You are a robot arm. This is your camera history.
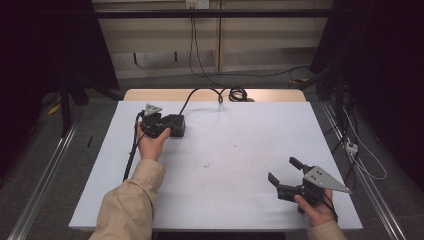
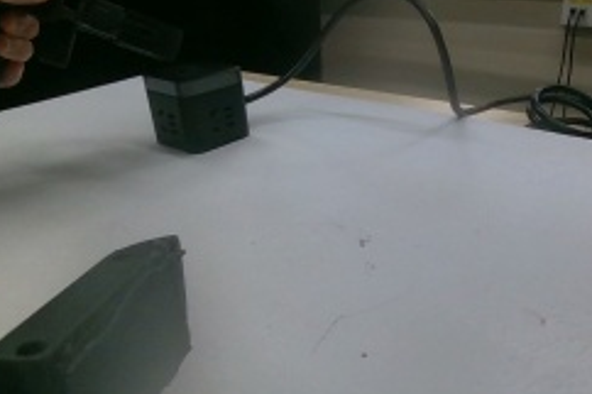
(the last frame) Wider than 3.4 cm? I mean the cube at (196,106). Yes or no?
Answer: yes
